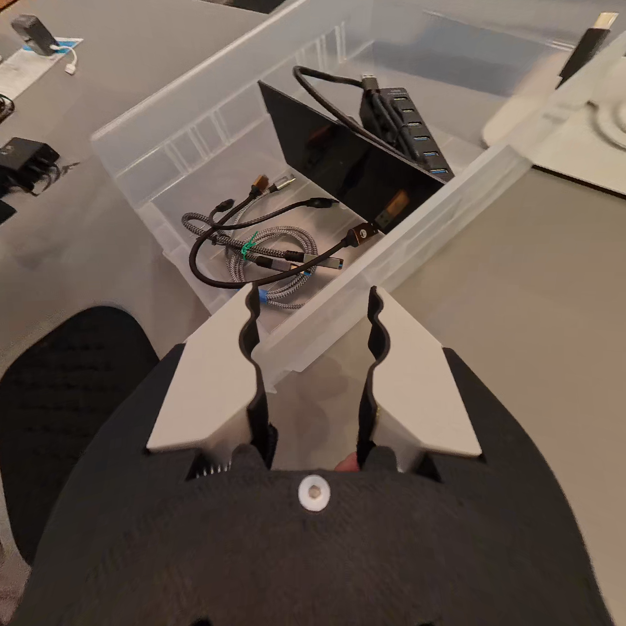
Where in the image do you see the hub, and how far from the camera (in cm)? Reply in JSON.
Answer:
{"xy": [409, 132], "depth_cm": 20.0}

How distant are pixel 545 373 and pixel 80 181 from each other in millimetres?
534

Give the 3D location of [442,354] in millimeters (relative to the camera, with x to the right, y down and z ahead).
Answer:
(43, 14, 88)

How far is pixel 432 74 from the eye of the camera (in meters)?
0.30

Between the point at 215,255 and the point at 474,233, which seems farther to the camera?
the point at 215,255

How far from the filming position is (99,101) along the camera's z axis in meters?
0.53

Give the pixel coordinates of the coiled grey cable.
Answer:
(271, 271)

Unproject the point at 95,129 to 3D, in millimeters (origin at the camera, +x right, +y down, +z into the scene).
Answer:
(-413, -348, 498)

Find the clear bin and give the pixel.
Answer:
(210, 78)

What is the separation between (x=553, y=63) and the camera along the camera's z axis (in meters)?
0.27

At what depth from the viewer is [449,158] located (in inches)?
9.92

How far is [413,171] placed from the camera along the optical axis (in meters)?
0.16

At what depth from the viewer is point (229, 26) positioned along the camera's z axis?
1.836 ft

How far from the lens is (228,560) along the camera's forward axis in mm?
42

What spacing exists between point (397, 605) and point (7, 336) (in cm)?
39.3

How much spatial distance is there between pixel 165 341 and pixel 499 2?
0.57 metres

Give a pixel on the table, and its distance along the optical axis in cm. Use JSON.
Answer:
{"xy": [508, 305], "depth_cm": 19.1}

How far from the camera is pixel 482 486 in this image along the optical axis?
54 mm

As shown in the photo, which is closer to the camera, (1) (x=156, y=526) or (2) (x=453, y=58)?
(1) (x=156, y=526)

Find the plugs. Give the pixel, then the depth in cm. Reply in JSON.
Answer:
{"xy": [325, 262], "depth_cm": 20.7}

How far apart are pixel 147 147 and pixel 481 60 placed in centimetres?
36.9

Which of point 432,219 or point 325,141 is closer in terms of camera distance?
point 432,219
